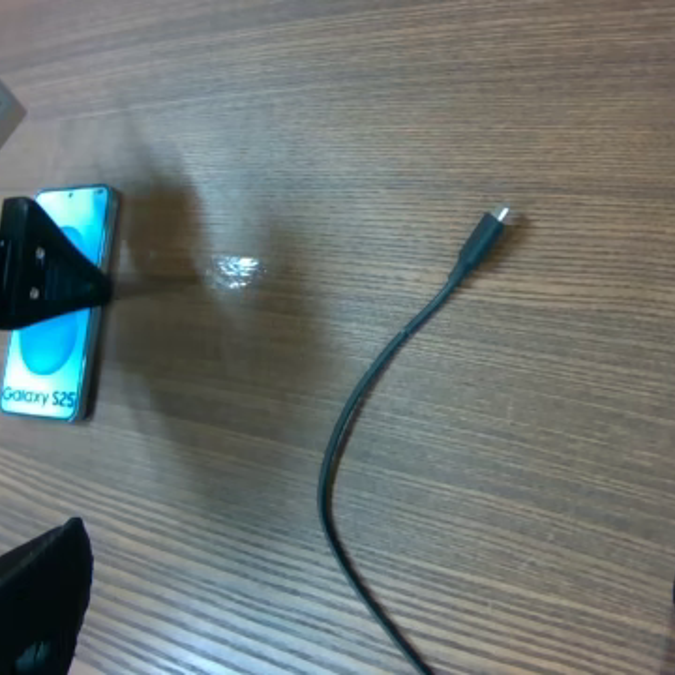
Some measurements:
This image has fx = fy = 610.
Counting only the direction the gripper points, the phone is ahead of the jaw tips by 0.253 meters.
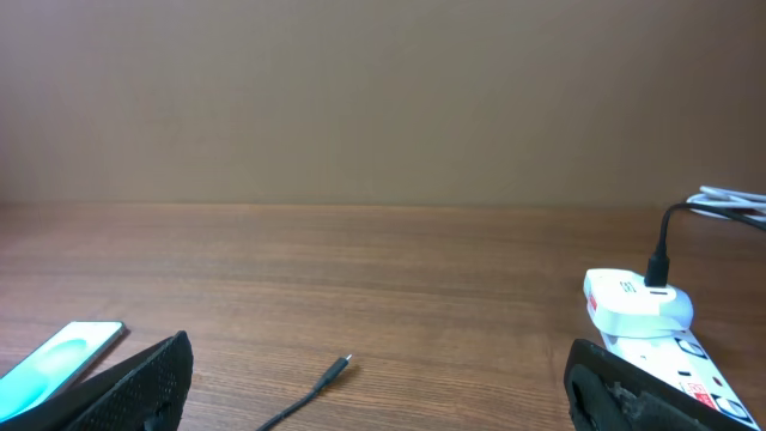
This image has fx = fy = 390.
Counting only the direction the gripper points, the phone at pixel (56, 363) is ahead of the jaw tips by 0.192 meters.
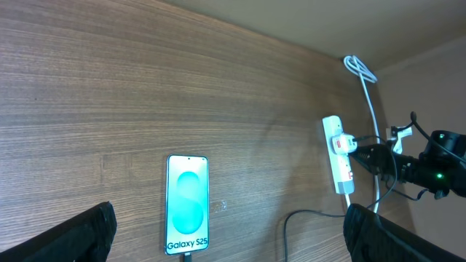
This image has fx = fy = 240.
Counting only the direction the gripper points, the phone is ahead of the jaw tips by 0.207 meters.
